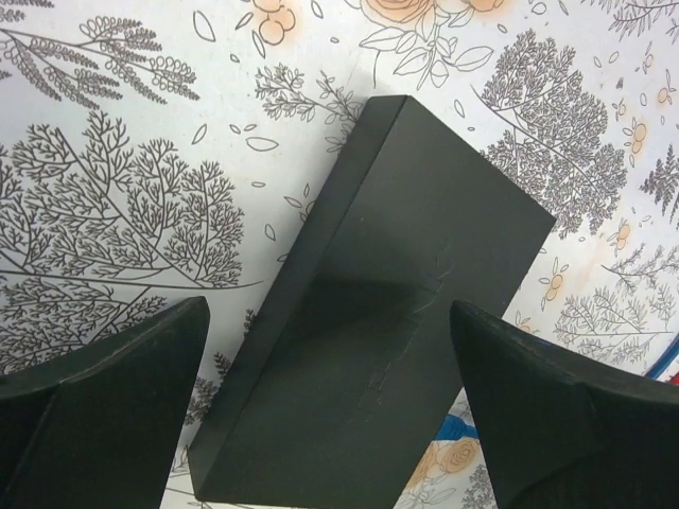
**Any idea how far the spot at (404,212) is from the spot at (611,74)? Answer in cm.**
15.3 cm

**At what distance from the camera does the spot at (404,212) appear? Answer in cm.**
14.8 cm

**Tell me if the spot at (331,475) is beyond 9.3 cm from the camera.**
yes

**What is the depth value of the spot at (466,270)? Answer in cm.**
17.0 cm

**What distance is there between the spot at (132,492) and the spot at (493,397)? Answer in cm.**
9.2 cm

